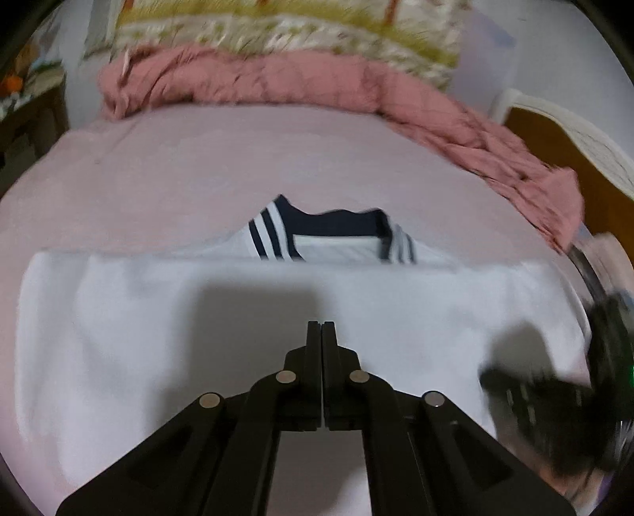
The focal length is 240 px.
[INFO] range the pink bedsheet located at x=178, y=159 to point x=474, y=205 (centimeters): 56
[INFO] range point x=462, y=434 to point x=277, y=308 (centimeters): 13
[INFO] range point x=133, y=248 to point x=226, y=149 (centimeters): 24
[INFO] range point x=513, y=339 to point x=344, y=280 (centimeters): 19
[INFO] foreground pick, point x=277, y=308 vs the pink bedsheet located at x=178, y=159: point x=277, y=308
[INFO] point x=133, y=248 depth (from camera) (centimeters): 19
